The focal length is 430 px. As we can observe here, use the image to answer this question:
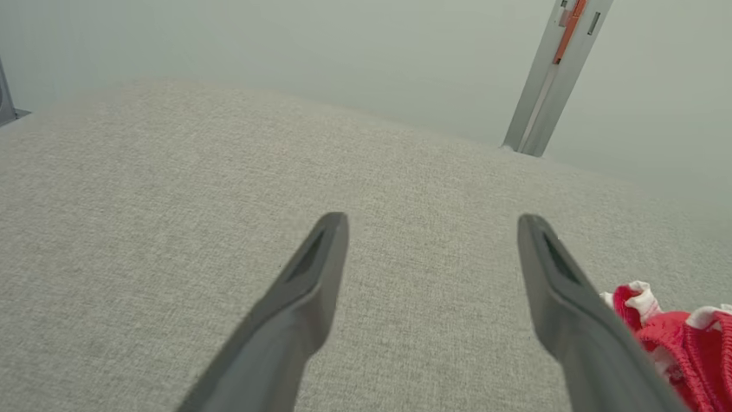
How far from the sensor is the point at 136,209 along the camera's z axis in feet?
0.924

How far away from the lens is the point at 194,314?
0.225 metres

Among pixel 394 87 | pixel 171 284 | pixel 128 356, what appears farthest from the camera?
pixel 394 87

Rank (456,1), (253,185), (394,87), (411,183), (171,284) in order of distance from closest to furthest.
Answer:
(171,284), (253,185), (411,183), (456,1), (394,87)

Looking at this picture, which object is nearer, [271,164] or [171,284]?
[171,284]

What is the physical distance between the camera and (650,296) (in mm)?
227

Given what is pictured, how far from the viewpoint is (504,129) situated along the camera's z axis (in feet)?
2.482

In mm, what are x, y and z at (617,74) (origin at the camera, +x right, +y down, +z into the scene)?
(419, -221, 652)

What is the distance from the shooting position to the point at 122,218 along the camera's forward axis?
0.274 meters

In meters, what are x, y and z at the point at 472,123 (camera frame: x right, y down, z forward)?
(0.199, -0.154, 0.763)

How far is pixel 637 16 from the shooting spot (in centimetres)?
60.1

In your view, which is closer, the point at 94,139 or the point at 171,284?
the point at 171,284

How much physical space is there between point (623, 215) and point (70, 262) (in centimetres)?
41.4

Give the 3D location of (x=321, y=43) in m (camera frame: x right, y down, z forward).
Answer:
(-0.073, -0.280, 0.739)

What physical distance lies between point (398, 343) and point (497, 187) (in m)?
0.196

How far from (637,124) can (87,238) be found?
0.783 m

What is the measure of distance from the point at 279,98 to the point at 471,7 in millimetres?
379

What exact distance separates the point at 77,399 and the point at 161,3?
0.747m

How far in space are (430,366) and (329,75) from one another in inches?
25.33

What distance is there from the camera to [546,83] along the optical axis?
696 mm

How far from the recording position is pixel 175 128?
37.3 centimetres

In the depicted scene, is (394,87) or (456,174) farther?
(394,87)

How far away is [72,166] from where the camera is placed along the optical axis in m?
0.314
